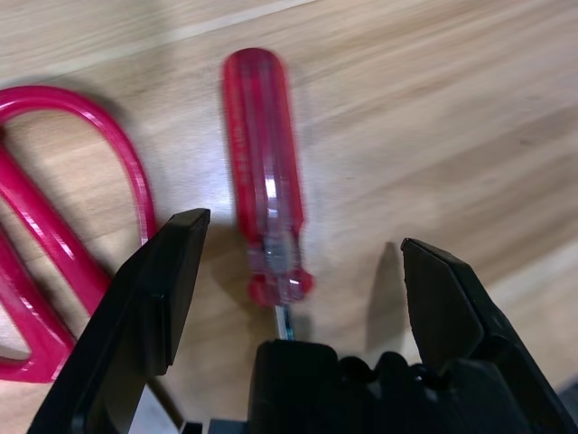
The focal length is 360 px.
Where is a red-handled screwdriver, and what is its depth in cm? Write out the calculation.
Pixel: (265, 199)
Edges: (248, 48), (282, 305)
Size in the image = sqrt((282 - 248)**2 + (305 - 48)**2) = 259 px
Actual size ~ 8.8 cm
Distance = focal length * actual size / size in the image = 360 * 8.8 / 259 = 12.2 cm
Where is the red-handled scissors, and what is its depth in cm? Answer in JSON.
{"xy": [56, 236], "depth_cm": 12.1}
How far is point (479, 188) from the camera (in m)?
0.150
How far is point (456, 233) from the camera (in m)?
0.146
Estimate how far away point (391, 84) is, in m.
0.149
